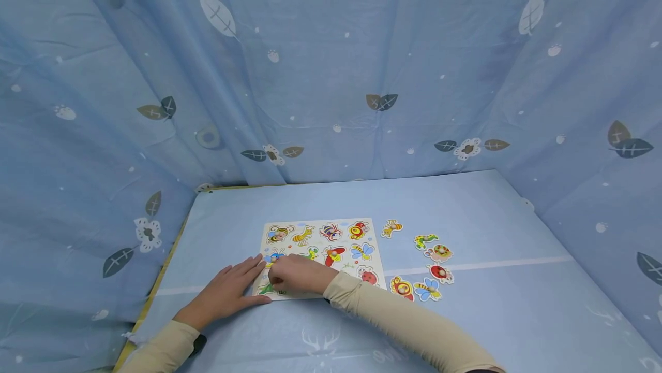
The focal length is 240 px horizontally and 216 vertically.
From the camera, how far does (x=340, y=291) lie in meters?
0.42

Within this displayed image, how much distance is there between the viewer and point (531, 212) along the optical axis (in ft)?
2.30

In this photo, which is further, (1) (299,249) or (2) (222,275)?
(1) (299,249)

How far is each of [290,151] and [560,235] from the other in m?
0.76

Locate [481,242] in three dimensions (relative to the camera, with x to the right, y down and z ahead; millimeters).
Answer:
(377, 156, 621)

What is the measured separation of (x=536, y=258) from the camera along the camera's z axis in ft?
1.79

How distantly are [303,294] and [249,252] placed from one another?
0.23 metres

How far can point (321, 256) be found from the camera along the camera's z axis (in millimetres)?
604

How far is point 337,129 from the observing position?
2.152ft

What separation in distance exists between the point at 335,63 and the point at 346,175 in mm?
374

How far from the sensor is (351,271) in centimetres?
57.6

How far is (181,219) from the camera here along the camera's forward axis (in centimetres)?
67.6

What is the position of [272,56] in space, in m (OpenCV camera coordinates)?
(-0.126, -0.299, 0.508)

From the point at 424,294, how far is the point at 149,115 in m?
0.77

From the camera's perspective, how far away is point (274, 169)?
757 mm

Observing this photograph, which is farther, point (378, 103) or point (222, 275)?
point (378, 103)

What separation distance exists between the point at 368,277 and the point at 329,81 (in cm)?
50.6

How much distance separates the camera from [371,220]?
0.68 metres

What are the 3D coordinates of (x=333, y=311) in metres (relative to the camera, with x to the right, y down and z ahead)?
(0.000, 0.291, 0.517)

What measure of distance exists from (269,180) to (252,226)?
17.1cm
